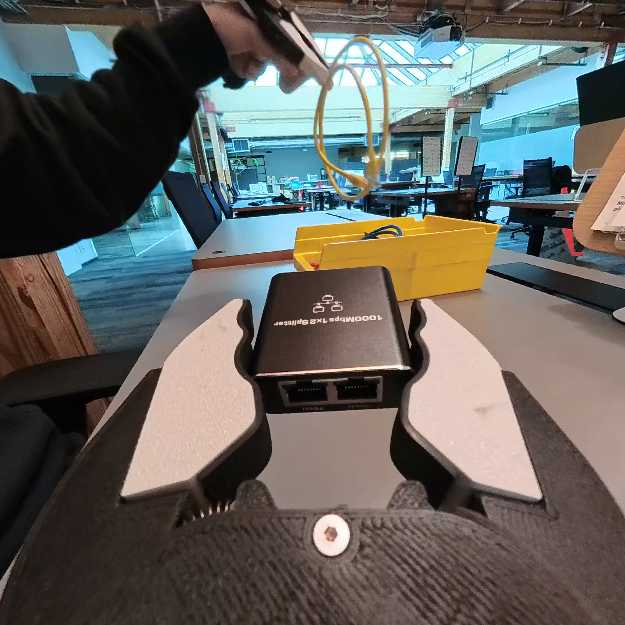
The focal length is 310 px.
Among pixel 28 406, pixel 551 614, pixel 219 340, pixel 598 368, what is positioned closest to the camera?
pixel 551 614

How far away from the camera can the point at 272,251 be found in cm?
81.1

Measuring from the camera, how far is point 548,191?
148.00 inches

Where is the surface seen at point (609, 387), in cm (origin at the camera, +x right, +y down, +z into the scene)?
(25.8, 6.5, 24.7)

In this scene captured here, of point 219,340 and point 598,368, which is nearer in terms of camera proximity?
point 219,340

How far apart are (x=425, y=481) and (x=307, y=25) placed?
5.853 metres

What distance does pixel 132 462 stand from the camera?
0.216ft

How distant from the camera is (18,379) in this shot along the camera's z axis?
0.411 m

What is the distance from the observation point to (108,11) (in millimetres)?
4025

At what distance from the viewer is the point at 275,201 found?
143.37 inches

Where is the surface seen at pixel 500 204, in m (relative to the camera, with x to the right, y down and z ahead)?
(1.269, -0.722, 2.008)

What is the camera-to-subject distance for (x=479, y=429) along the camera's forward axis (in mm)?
68

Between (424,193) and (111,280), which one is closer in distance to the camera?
(424,193)

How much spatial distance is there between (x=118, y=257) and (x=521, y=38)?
730.9 centimetres

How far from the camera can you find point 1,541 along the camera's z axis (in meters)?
0.213

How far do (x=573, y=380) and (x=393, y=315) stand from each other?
0.263m

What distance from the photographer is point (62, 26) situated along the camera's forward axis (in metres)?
4.042

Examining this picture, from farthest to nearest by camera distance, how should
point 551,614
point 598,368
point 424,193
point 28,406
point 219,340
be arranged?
point 424,193 > point 28,406 > point 598,368 > point 219,340 > point 551,614

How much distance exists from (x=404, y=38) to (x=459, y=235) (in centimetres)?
589.3

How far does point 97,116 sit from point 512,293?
0.592 m

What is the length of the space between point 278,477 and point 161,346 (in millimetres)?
264

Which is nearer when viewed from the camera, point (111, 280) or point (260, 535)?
point (260, 535)

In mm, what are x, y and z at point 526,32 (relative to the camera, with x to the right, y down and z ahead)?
(3463, -4493, 4872)
